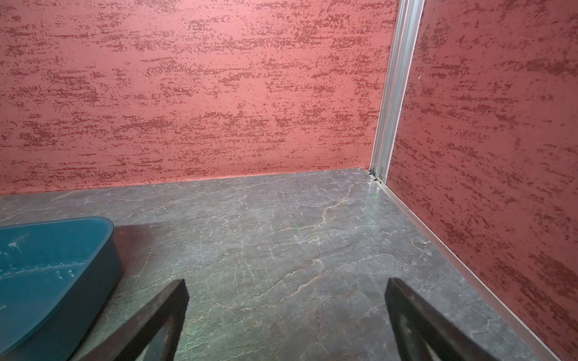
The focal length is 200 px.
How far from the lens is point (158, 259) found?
0.946 ft

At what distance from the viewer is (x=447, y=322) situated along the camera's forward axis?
66 millimetres

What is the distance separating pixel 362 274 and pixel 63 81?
0.61m

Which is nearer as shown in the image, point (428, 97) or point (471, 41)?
point (471, 41)

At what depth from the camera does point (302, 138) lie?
487 mm

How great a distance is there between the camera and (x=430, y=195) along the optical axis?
387mm

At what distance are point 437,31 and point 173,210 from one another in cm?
55.6

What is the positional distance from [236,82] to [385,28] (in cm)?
32.0

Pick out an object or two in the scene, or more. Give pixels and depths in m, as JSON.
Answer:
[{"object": "box", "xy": [47, 265], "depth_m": 0.279}]

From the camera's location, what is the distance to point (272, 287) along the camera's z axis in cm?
24.9

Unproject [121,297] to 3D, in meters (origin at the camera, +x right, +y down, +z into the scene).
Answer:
(-0.196, 0.135, 0.242)

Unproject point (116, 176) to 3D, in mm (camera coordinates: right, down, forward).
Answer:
(-406, 0, 486)

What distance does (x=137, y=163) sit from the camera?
0.48 metres

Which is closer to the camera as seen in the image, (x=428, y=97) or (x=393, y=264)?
(x=393, y=264)

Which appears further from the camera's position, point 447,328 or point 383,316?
point 383,316

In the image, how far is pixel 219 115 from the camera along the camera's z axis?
0.44m

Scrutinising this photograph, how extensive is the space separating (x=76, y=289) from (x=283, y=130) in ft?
1.30

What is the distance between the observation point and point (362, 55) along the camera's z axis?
1.393 feet
